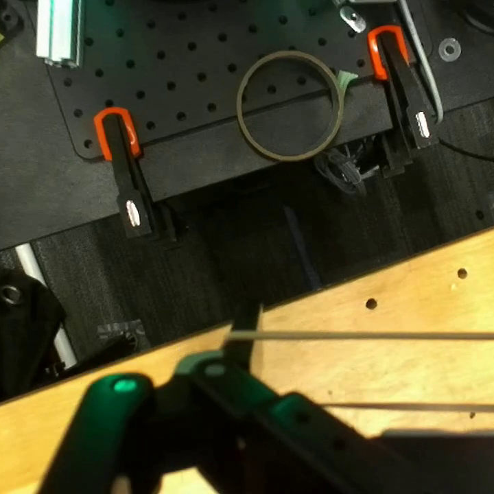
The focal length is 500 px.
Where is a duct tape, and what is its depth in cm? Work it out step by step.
Pixel: (336, 81)
Endpoints: (271, 158), (308, 54)
Apparent size = sqrt((308 - 271)^2 + (158 - 54)^2) = 110 px
True size: about 9.2 cm
Distance = focal length * true size / apparent size = 500 * 9.2 / 110 = 41.8 cm
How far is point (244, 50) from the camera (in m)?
0.425
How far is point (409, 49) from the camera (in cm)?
44.2
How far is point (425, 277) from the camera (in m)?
0.447
